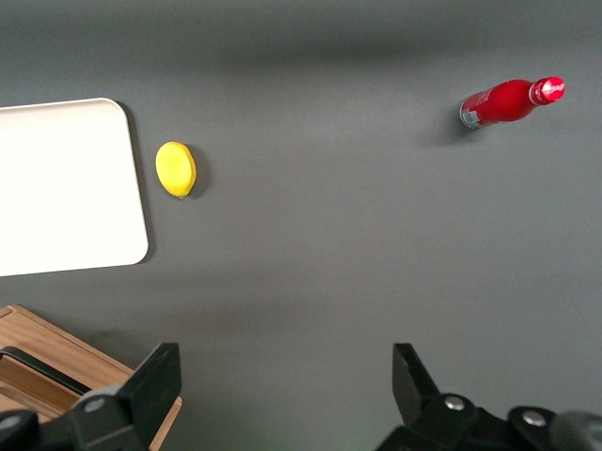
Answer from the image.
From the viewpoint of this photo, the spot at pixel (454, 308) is 25.1 inches away.
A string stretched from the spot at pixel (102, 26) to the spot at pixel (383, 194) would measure 20.1 inches.
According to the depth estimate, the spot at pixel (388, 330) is 25.3 inches from the camera.
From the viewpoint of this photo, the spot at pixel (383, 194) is 23.7 inches away.
